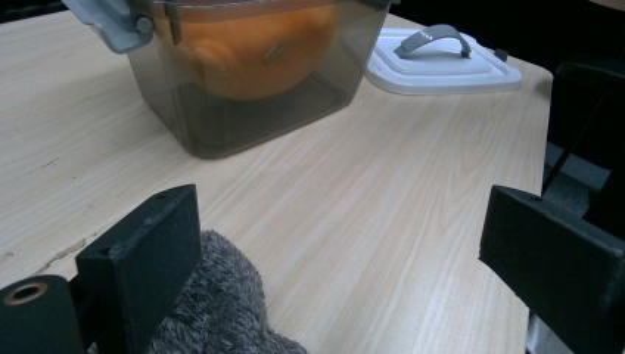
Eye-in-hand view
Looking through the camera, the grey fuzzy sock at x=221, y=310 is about 15.4 centimetres away.
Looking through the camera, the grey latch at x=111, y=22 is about 17.8 centimetres away.
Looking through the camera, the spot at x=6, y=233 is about 19.9 centimetres away.
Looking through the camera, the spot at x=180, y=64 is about 19.8 centimetres away.
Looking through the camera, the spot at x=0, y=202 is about 21.4 centimetres away.
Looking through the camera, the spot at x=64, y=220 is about 21.1 centimetres away.
